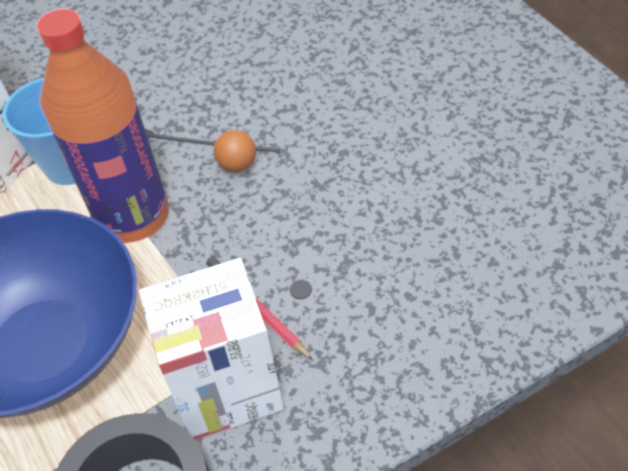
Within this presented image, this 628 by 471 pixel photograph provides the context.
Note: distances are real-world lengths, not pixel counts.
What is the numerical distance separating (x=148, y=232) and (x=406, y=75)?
315 mm

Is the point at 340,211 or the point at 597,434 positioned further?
the point at 597,434

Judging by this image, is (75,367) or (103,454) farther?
(75,367)

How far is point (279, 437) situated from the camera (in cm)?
60.8

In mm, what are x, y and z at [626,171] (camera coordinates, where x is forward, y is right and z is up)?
(743, 286, 59)

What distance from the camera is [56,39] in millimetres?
569

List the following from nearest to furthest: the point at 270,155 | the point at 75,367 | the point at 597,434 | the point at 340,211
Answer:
1. the point at 75,367
2. the point at 340,211
3. the point at 270,155
4. the point at 597,434

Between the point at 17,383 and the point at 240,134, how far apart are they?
289 mm

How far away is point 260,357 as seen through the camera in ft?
1.797

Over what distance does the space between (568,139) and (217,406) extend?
423mm

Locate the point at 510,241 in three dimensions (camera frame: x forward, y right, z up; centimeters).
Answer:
(70.3, 17.0, -0.6)

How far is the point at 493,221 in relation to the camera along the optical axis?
0.718 metres

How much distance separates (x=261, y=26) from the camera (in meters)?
0.902

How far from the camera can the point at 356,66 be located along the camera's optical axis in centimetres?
85.3

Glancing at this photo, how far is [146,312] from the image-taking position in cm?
53.7

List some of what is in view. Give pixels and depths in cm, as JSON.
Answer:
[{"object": "ball", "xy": [235, 151], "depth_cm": 74.2}, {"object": "box", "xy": [213, 348], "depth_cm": 52.0}]

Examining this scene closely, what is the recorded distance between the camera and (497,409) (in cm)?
62.2

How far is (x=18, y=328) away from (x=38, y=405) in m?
0.126
